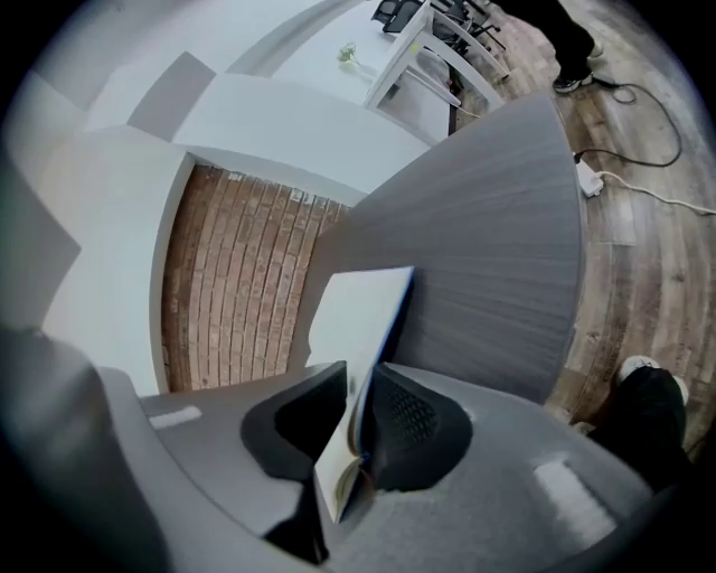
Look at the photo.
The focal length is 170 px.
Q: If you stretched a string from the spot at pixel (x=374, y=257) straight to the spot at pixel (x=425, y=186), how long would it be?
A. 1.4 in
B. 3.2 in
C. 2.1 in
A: B.
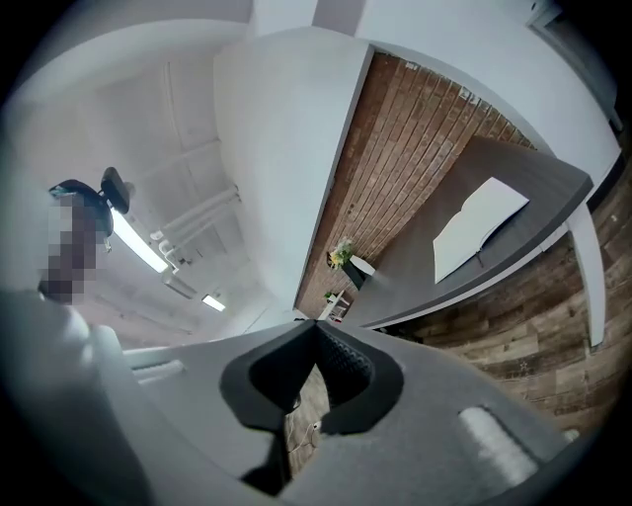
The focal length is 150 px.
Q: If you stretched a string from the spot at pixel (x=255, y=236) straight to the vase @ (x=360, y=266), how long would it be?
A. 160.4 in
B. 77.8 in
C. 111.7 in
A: B.
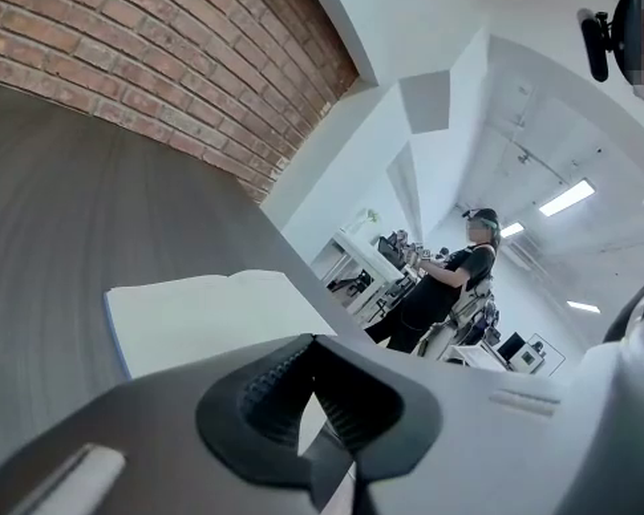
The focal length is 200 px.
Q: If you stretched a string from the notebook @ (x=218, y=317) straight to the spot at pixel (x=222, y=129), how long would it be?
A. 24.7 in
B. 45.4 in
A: A.
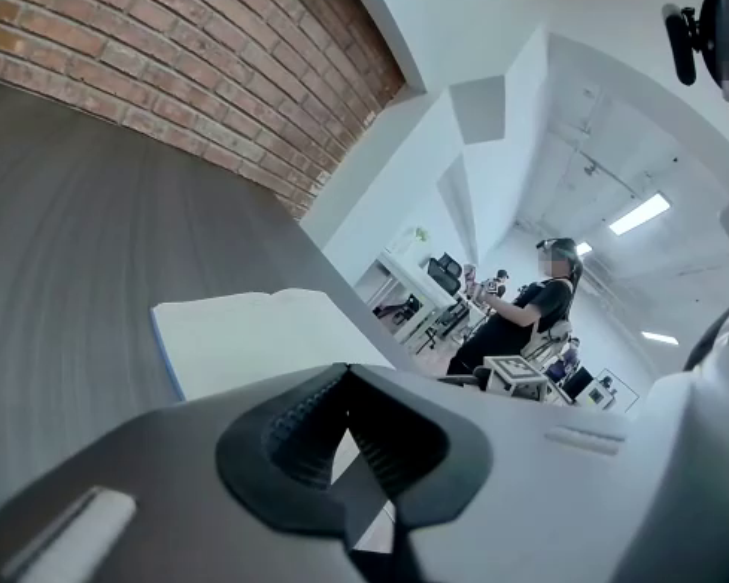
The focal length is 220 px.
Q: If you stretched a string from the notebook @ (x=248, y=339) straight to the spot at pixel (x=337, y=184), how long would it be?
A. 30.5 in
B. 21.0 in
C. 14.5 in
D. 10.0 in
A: A.
